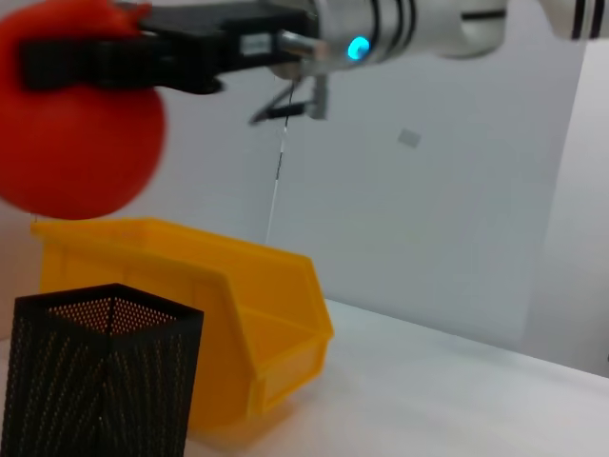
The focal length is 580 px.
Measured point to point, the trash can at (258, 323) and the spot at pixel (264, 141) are 0.395m apart.
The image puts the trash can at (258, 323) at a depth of 0.515m.
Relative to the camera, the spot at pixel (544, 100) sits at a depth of 0.756m.
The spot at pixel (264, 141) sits 0.847m from the camera.
